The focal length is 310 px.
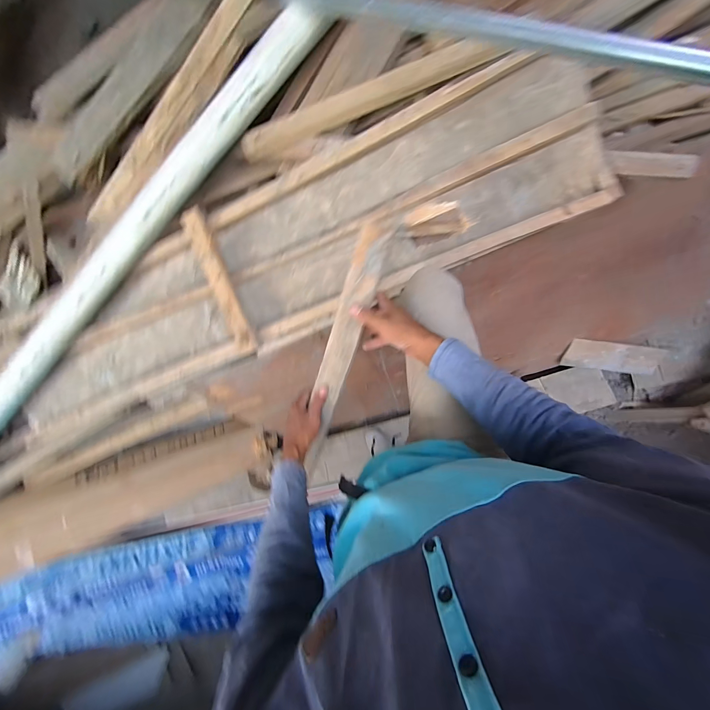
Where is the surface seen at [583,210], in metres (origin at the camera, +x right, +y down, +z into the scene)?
(0.563, -0.355, 0.765)

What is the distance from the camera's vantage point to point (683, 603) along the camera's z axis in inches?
5.98

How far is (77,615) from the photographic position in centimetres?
173.8

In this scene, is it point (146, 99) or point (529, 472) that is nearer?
point (529, 472)

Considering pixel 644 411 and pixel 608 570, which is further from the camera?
pixel 644 411

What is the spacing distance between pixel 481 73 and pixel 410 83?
0.17m

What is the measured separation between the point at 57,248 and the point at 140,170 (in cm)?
54.3

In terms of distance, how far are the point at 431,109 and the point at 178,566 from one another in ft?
7.40

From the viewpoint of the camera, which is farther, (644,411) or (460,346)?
(644,411)

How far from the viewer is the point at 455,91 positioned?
76.1 cm

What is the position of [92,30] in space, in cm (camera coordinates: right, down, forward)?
(-84.9, -104.7, 100.2)

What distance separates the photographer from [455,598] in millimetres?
201

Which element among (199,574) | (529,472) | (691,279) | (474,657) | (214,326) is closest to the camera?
(474,657)

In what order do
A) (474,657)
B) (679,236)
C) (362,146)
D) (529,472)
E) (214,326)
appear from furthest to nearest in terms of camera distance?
1. (679,236)
2. (214,326)
3. (362,146)
4. (529,472)
5. (474,657)

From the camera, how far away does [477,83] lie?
0.75 meters

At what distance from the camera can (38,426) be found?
3.876 ft

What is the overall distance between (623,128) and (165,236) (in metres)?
1.60

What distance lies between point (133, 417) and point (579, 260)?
178.7 centimetres

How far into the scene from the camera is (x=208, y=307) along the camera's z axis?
0.98 m

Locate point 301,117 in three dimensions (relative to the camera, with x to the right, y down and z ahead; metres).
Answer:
(-0.144, -0.631, 0.826)

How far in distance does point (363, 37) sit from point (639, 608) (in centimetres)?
114.3

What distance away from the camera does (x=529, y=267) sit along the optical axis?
1.15 meters

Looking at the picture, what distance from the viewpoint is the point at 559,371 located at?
1.48 m
